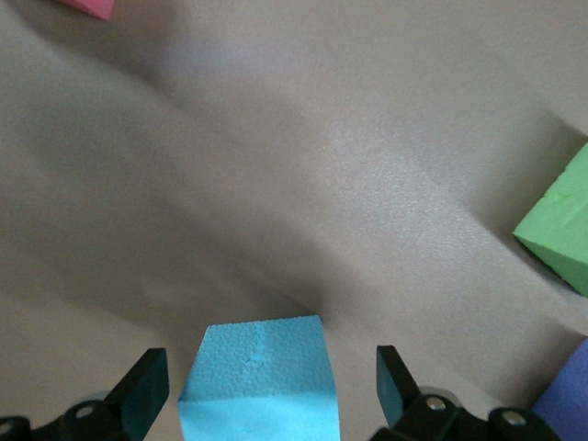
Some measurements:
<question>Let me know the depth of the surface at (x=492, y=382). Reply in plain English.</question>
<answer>From the viewpoint of this photo, the surface at (x=492, y=382) is 196 millimeters away.</answer>
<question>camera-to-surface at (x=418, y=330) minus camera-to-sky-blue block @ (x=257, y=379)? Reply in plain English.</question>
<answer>The distance from the camera to the surface at (x=418, y=330) exceeds that to the sky-blue block @ (x=257, y=379) by 51 millimeters.</answer>
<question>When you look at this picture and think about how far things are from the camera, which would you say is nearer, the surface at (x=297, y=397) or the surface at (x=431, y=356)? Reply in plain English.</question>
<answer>Of the two, the surface at (x=297, y=397) and the surface at (x=431, y=356), the one nearest the camera is the surface at (x=297, y=397).</answer>
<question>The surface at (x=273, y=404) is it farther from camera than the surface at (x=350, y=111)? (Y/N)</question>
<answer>N</answer>
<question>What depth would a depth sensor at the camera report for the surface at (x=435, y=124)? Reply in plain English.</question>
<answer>The surface at (x=435, y=124) sits 165 millimeters from the camera.</answer>
